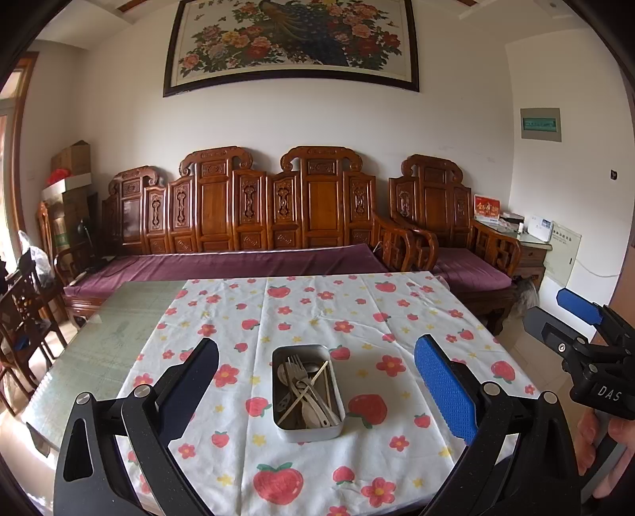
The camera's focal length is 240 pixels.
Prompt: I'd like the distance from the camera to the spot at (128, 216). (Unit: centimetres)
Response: 139.7 cm

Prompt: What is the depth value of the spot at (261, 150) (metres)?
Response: 1.424 m

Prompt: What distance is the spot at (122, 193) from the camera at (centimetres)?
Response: 134.6 cm

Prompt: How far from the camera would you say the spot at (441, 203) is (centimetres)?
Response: 155.4 cm

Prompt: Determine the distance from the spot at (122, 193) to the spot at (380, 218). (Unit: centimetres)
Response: 187.5 cm

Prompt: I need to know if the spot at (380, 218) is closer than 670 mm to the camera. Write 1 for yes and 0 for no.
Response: 0

